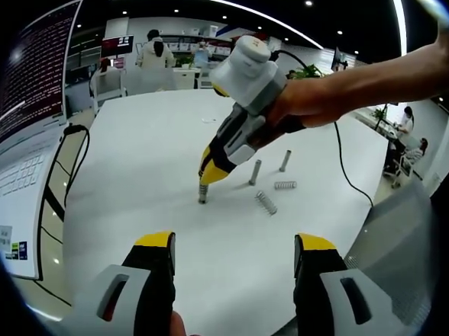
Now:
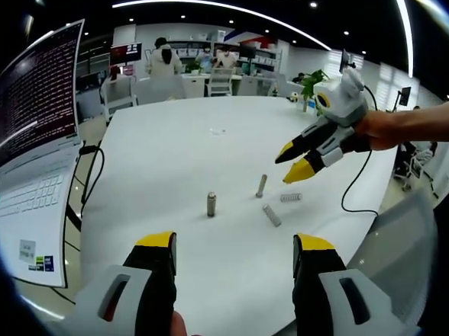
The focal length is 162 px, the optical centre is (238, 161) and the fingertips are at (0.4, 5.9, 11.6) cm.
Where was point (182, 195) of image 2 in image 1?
[172, 182]
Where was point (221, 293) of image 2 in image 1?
[216, 289]
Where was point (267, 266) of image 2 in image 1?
[264, 257]
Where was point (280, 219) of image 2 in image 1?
[276, 207]
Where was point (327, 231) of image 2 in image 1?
[323, 219]
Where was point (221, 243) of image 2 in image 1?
[215, 232]
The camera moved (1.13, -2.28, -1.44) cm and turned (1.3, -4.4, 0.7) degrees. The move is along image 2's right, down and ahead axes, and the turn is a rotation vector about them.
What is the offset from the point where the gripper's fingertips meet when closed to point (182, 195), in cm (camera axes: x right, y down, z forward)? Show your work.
Same point in image 1: (172, 182)
Lens distortion: small
With the camera's turn undone = (172, 182) rotated by (-1.3, 4.4, -0.7) degrees = (186, 186)
Shift in y = 186 − 195 = -9 px, too small to triangulate
Depth by eye ≈ 33.2 cm
Right of the camera ≈ -12.2 cm
Down from the camera ≈ 7.3 cm
From the fingertips = (right, down, depth) − fingertips = (-12.2, 7.3, 33.2) − (0.4, 5.9, 11.6) = (-12.6, 1.4, 21.6) cm
Between the fingers? no
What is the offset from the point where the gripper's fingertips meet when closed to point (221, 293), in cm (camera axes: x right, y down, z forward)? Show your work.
Same point in image 1: (216, 289)
Lens distortion: too large to triangulate
Depth by eye ≈ 17.6 cm
Right of the camera ≈ -2.5 cm
Down from the camera ≈ 19.2 cm
From the fingertips = (right, down, depth) − fingertips = (-2.5, 19.2, 17.6) − (0.4, 5.9, 11.6) = (-2.9, 13.3, 6.0) cm
Between the fingers? no
